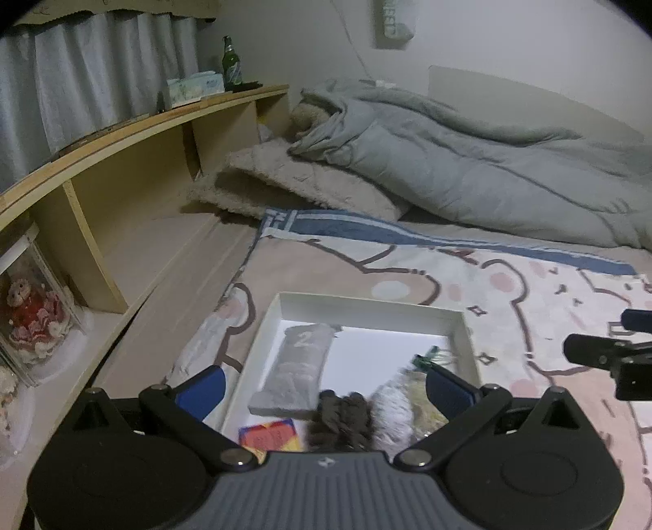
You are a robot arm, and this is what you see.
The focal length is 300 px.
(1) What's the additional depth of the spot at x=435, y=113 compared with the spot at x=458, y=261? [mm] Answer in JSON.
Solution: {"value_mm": 233}
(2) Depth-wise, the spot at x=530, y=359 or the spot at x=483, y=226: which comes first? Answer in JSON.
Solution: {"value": "spot at x=530, y=359"}
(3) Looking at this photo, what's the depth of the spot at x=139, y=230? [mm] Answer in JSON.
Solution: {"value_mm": 695}
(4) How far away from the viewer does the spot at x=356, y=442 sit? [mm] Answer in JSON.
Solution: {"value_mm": 275}
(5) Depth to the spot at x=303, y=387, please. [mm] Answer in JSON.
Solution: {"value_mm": 336}
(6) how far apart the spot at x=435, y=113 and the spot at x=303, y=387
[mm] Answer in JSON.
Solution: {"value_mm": 889}
